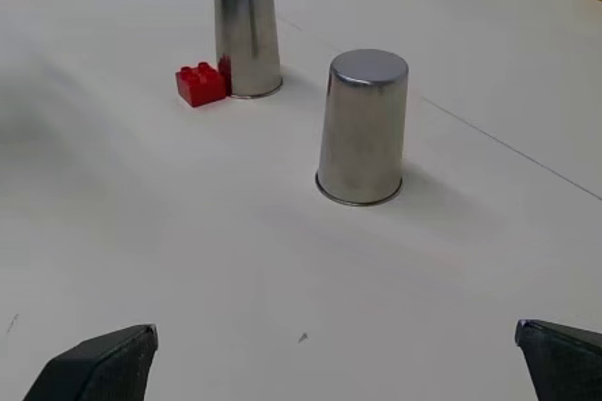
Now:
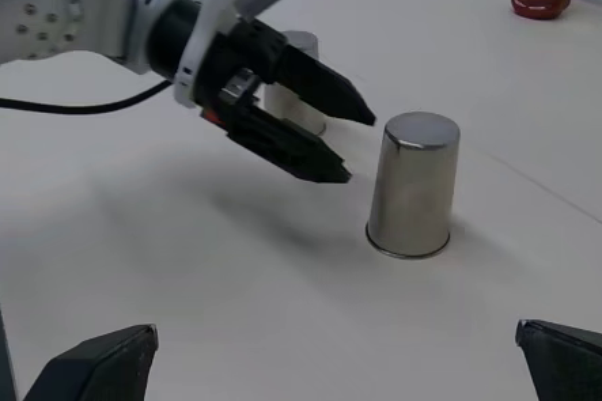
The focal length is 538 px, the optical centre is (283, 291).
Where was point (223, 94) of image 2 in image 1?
moved
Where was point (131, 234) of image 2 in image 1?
[48, 184]
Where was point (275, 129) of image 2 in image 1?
moved
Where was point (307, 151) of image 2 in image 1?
moved
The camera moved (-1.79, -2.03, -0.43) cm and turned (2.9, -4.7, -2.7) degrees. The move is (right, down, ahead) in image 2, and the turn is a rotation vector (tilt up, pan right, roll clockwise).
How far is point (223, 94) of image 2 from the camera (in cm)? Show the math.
Same point in image 1: it moved, so can't triangulate
Depth by eye ≈ 30.4 cm
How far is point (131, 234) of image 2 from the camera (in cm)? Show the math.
Same point in image 1: (48, 184)
Lens distortion: small
Without the rotation = (48, 184) rotated by (-2.9, 4.7, 2.7) degrees = (105, 205)
Disparity in y = 205 - 234 = -29 px
Pixels from centre = 205 - 291 = -86 px
Depth = (focal length * move down - pixels from centre * move ahead) / disparity = (538 * (-2.03) - (-86) * (-0.43)) / (-29) = (-1092.14 - 36.98) / (-29) = -1129.12 / (-29) = 38.9 cm
